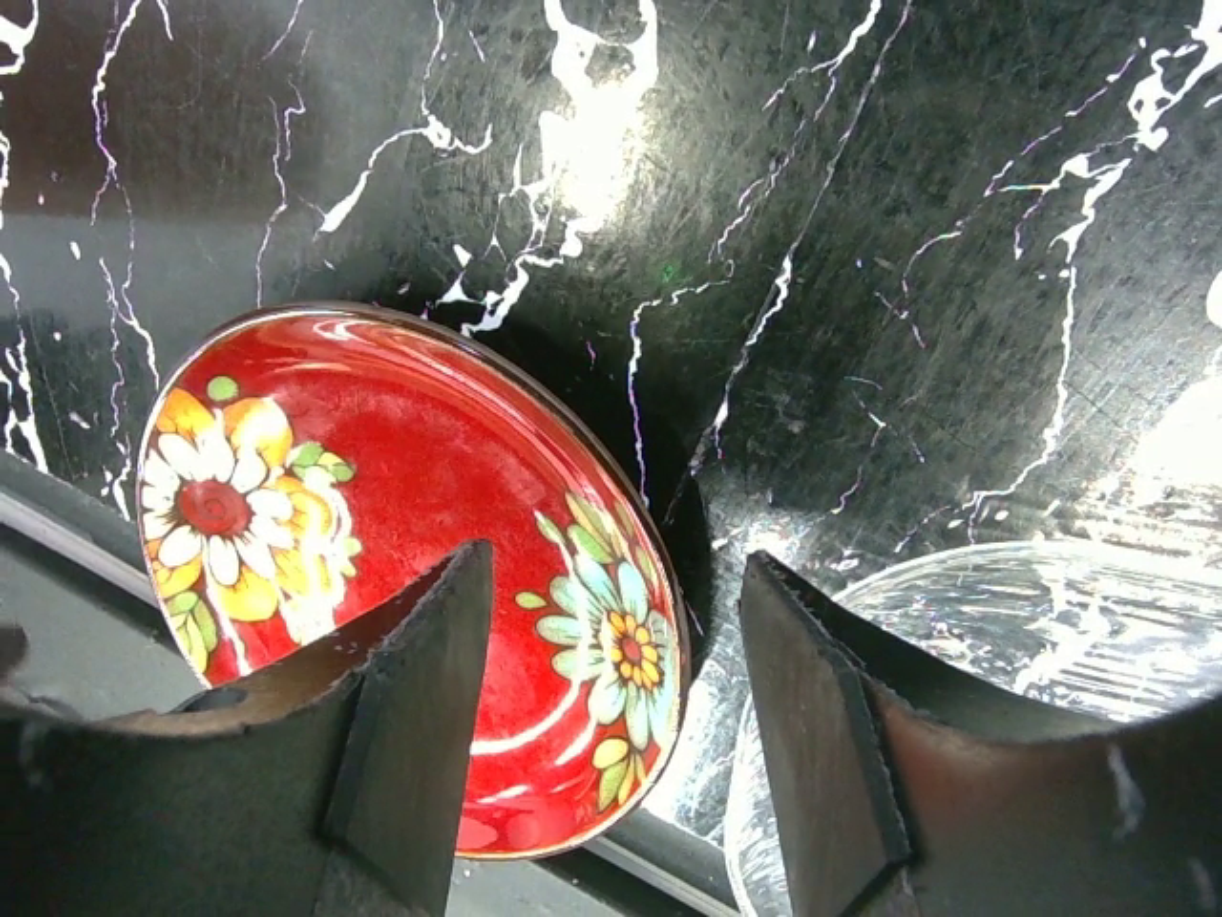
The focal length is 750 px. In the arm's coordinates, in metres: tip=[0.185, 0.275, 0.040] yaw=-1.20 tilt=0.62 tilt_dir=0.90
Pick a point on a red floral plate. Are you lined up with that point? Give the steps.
Red floral plate: pixel (333, 444)
Going straight down, the gripper lands at: (631, 537)
Gap right in the image ≈ -0.082 m
Gap up in the image ≈ 0.010 m
Image right, in the arm's axes = (cos(yaw), sin(yaw)) = (cos(-1.20), sin(-1.20)) = (0.362, -0.932)
Image up, in the arm's axes = (-sin(yaw), cos(yaw)) = (0.932, 0.362)
Move = gap right · image right + gap up · image up = -0.082 · (0.362, -0.932) + 0.010 · (0.932, 0.362) = (-0.020, 0.080) m
Target = tip + move = (0.185, 0.275) + (-0.020, 0.080) = (0.165, 0.355) m
Distance to move = √((-0.020)² + 0.080²) = 0.082 m
Lined up (within 0.02 m)? 0.082 ≥ 0.02, so no
